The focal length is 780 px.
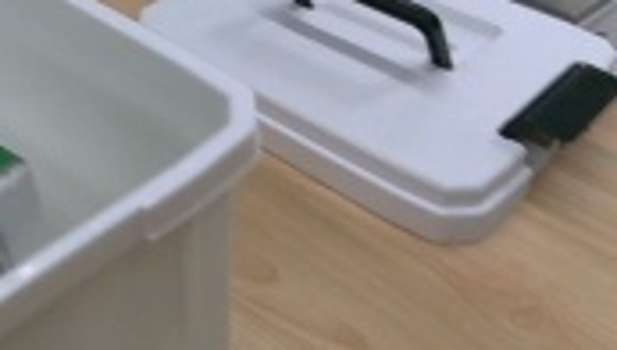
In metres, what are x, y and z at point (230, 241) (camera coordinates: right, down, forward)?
(-0.024, 0.020, 0.235)

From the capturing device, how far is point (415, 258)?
0.34 meters

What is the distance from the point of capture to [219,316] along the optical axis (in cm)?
25.2

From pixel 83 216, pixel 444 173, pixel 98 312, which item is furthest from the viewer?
pixel 444 173

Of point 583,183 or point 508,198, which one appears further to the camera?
point 583,183

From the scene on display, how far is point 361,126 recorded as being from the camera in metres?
0.37

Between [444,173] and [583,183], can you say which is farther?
[583,183]

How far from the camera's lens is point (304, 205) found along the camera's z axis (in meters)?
0.37

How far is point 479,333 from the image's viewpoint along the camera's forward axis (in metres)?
0.32

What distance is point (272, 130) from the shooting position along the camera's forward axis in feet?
1.27

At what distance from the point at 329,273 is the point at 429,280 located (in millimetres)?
42

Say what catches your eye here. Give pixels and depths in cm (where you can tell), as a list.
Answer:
- lid (386,98): 38.8 cm
- bin (137,162)

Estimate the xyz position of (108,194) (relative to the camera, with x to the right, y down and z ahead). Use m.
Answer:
(-0.078, 0.008, 0.300)

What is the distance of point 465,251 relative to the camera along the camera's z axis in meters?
0.35

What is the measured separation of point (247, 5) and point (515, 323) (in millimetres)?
241

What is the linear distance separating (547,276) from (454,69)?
122 mm

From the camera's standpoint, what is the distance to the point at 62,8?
0.26 m

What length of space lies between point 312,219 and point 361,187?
2.8cm
